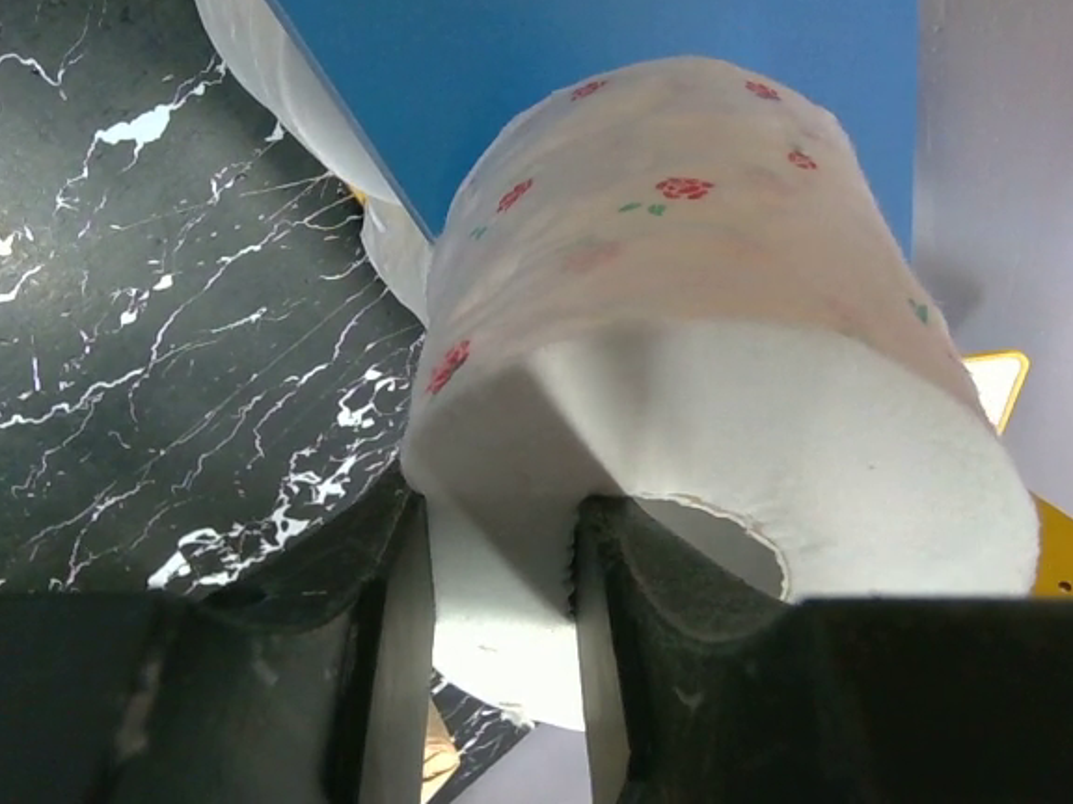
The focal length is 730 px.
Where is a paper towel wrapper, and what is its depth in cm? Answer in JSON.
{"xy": [680, 311], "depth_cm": 9.6}
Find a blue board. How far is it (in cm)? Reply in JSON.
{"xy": [444, 21], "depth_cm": 17.5}
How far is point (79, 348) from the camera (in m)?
0.32
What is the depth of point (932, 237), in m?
0.57
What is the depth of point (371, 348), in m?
0.40
